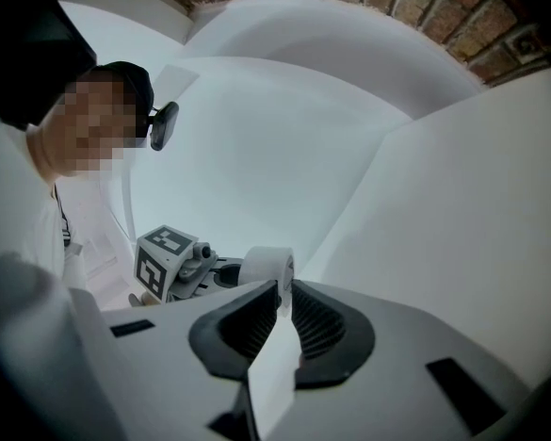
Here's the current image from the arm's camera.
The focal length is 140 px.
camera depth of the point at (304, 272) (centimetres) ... 50.0
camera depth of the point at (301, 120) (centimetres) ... 35.5
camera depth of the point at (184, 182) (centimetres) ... 60.7
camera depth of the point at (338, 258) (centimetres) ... 30.7
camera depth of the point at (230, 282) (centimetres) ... 20.0
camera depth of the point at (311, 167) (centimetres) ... 40.0
